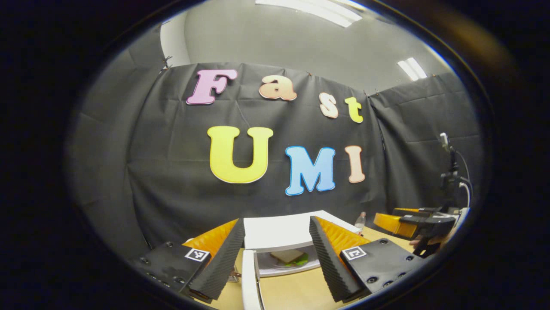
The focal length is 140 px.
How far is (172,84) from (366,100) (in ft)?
5.663

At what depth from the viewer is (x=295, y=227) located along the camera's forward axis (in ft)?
1.557

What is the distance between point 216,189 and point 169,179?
0.834 ft

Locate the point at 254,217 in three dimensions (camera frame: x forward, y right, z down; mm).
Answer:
(634, -104, 346)

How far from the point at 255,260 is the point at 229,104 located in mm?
825

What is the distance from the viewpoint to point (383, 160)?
37.22 inches

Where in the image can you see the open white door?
(249, 280)

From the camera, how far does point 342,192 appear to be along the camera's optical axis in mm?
830

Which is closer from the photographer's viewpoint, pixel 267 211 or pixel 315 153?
pixel 267 211

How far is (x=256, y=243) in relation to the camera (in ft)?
1.177

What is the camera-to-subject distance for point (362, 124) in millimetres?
1013

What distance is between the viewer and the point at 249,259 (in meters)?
0.275

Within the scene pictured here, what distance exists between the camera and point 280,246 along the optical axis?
1.140ft

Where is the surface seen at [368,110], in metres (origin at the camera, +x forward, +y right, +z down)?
(1.062, 0.930, -0.528)

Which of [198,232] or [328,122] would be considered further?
[328,122]

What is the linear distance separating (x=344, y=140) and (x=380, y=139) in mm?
472

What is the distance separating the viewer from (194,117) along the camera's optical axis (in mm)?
624
